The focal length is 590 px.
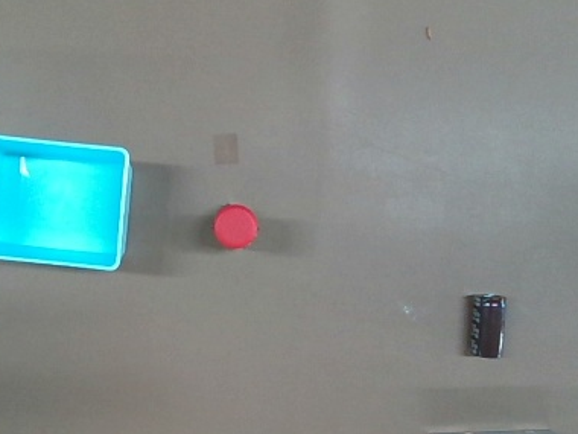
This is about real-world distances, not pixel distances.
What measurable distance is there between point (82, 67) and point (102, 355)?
0.943ft

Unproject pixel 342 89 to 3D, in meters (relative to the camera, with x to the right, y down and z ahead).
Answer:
(0.052, -0.125, 0.608)

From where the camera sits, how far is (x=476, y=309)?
613 millimetres

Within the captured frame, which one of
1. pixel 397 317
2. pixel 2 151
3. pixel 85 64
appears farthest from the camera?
pixel 397 317

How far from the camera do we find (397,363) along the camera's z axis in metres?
0.613

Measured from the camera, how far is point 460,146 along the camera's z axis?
2.041 feet

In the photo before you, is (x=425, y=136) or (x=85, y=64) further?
(x=425, y=136)

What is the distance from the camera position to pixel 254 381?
23.39 inches

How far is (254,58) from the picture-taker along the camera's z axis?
1.958 ft

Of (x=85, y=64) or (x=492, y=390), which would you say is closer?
(x=85, y=64)

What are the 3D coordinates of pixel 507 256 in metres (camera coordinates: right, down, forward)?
(0.222, 0.042, 0.627)

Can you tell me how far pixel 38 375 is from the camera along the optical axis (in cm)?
56.6

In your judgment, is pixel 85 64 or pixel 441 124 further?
pixel 441 124

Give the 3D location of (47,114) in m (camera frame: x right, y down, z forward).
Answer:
(-0.238, -0.101, 0.571)

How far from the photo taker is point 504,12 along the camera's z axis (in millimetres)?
627

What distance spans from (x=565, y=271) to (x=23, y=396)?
22.51 inches

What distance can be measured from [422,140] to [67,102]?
1.164 ft

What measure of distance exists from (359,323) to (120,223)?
262mm

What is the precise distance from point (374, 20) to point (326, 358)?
34.1 centimetres

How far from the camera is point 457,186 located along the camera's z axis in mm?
621

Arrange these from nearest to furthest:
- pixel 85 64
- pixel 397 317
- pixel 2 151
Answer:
pixel 2 151 < pixel 85 64 < pixel 397 317

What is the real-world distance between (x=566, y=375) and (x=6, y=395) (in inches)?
22.91

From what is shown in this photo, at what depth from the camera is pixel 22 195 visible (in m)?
0.565
